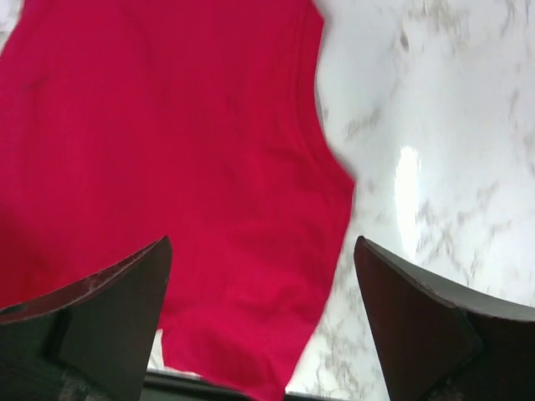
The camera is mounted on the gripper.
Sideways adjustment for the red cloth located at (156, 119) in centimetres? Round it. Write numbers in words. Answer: Left: eleven centimetres.
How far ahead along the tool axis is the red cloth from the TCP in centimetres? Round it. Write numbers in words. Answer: Twenty centimetres.
